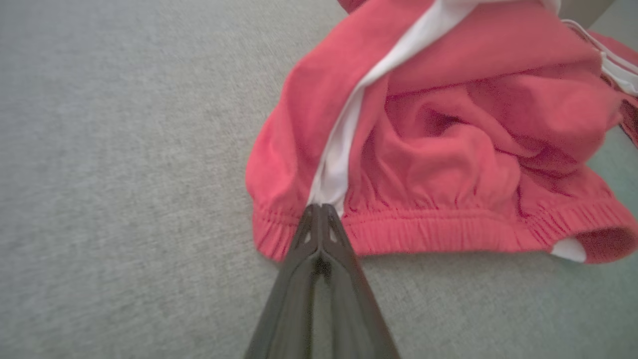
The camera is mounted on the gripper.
1. camera to the point at (444, 263) distance pls
Answer in meters. Reply in plain English.
The point at (444, 263) appears at a camera distance of 0.113 m.
2. Checking: how far is the point at (374, 206) from the point at (233, 333) (meters)? Reply in plain English.
The 3D distance between the point at (374, 206) and the point at (233, 333) comes to 0.070 m.
3. Estimate the real-world distance between the point at (464, 50) and the point at (444, 263). Answer in meters. Reply in plain English.
Measured in 3D, the distance from the point at (464, 50) to the point at (444, 263) is 0.094 m.
4. Does the point at (200, 158) sit beyond the 0.08 m mark from the camera? Answer yes or no.
yes
